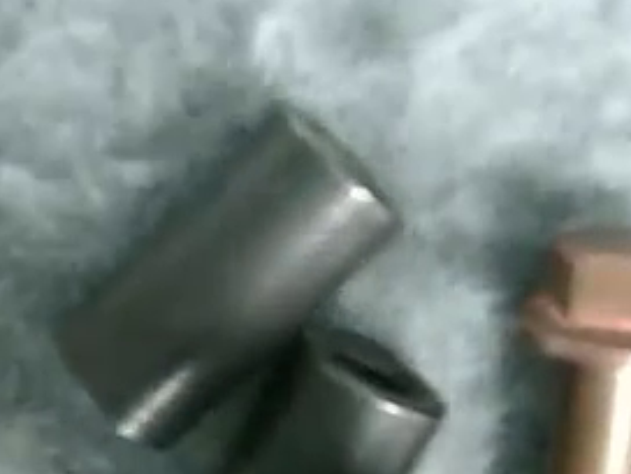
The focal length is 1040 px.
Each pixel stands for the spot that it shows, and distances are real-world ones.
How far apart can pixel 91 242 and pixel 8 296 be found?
0.46 inches

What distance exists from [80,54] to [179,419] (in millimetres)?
39

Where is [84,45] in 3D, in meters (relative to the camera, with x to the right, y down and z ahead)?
(-0.024, -0.020, 0.109)

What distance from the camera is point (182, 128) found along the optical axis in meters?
0.110

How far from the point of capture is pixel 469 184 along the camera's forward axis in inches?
4.29

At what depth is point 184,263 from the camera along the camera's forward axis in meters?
0.098

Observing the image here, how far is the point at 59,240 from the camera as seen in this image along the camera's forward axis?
0.113 metres

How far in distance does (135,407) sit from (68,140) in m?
0.030

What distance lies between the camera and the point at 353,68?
108mm

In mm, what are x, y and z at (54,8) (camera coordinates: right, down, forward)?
(-27, -23, 109)

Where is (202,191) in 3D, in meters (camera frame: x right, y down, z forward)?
(-0.011, -0.005, 0.105)

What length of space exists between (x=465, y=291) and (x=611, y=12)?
0.099 feet

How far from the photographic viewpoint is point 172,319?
9.8 cm

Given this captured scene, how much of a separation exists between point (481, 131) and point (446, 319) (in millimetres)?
20

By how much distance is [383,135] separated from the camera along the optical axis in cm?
10.9

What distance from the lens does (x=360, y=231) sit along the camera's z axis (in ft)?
0.328

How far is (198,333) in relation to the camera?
0.323ft

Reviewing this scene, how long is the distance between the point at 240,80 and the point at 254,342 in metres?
0.028
